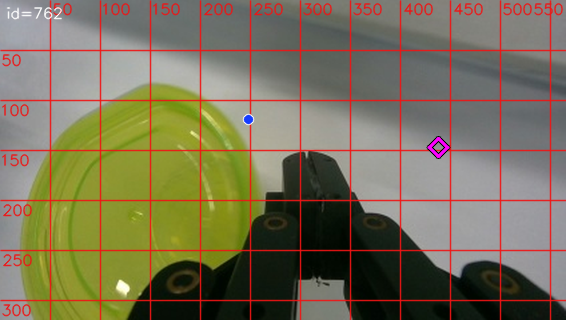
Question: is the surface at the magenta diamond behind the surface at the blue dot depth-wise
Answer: no

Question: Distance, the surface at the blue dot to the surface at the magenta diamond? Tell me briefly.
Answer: About 0.106 meters, straight-line.

